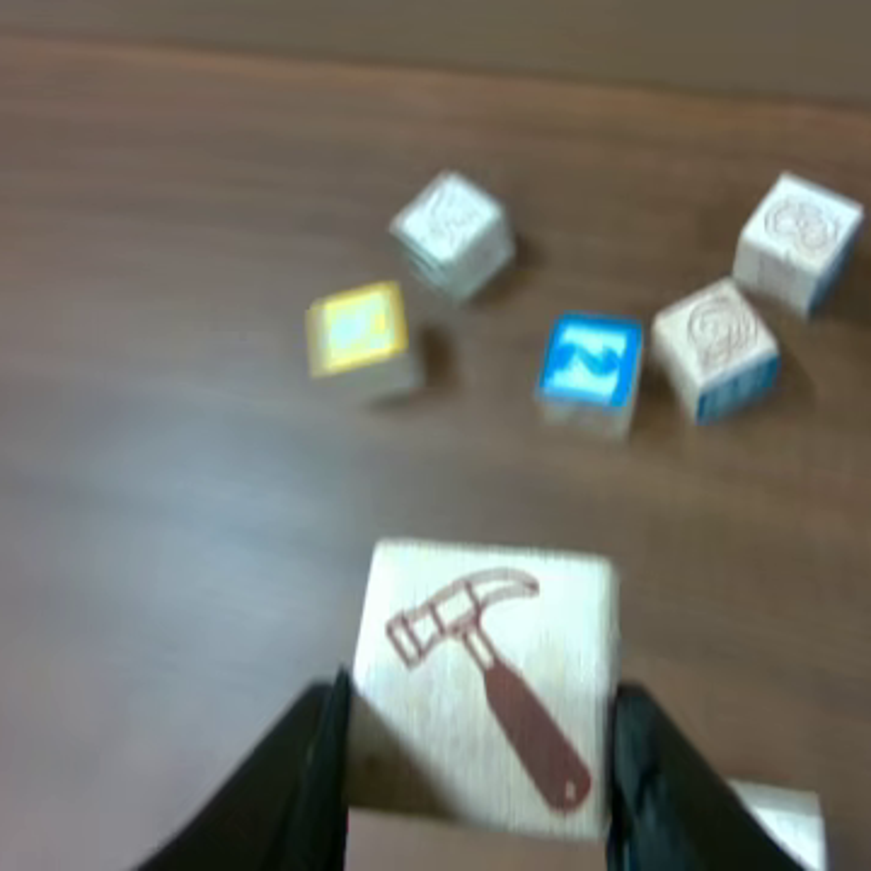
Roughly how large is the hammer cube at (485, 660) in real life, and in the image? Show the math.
Physical size ≈ 3.0 cm
Edge pixels: (472, 825), (495, 548)
Size in pixels = √((495 − 472)² + (825 − 548)²) = 278 px
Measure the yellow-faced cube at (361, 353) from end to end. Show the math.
Physical size ≈ 4.2 cm
Edge pixels: (344, 291), (374, 398)
Size in pixels = √((374 − 344)² + (398 − 291)²) = 111 px
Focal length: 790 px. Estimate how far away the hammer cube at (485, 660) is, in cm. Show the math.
Depth = focal length × physical size / size in pixels = 790 × 3.0 / 278 = 8.5 cm
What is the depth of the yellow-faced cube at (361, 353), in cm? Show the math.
Depth = focal length × physical size / size in pixels = 790 × 4.2 / 111 = 29.9 cm
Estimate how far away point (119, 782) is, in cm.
27.1
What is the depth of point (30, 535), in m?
0.312
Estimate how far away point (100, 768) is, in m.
0.273
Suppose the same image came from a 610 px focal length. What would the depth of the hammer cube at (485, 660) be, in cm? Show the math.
Depth = focal length × physical size / size in pixels = 610 × 3.0 / 278 = 6.6 cm
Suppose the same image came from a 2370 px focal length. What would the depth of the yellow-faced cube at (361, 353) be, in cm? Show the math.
Depth = focal length × physical size / size in pixels = 2370 × 4.2 / 111 = 89.7 cm
